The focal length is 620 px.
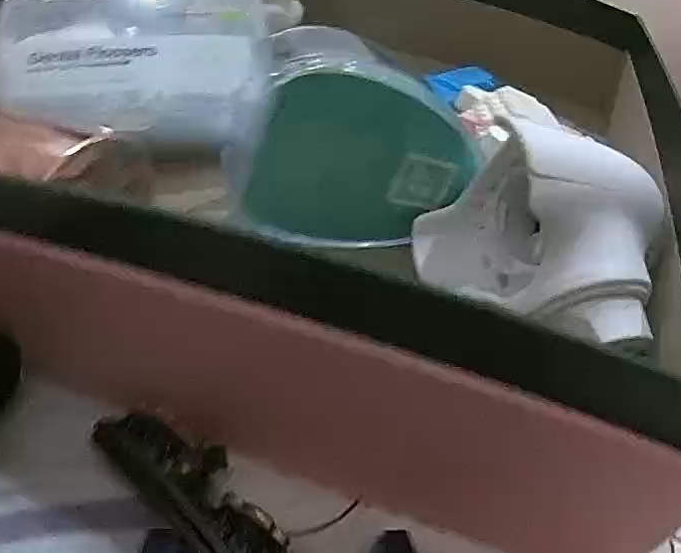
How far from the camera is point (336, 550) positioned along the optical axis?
114 mm

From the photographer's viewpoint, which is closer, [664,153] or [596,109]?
[664,153]

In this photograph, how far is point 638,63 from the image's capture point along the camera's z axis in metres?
0.230

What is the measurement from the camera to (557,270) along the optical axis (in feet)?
0.435

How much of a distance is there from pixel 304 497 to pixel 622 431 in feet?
0.216

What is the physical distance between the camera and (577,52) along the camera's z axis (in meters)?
0.260

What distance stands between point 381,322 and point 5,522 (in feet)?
0.291

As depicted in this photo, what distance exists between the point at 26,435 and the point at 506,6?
10.20 inches

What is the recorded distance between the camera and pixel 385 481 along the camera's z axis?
0.113m

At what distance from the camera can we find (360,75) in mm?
144

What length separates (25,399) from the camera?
0.431 ft

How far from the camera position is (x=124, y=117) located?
0.165 m

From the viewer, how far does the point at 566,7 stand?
0.833ft

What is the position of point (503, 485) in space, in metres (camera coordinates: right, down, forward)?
(0.029, 0.036, 0.103)

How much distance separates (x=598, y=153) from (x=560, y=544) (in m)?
0.087

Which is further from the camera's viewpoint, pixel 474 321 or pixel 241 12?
pixel 241 12

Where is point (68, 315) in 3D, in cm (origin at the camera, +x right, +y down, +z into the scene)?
(-5.2, 0.6, 11.2)

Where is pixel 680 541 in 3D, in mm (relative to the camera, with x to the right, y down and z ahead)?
(83, 58, 121)

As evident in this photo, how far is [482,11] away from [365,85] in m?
0.156

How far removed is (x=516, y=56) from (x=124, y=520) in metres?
0.253

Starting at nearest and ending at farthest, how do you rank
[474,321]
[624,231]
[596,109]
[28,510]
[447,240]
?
1. [474,321]
2. [28,510]
3. [624,231]
4. [447,240]
5. [596,109]

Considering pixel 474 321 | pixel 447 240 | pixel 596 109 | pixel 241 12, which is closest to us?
pixel 474 321
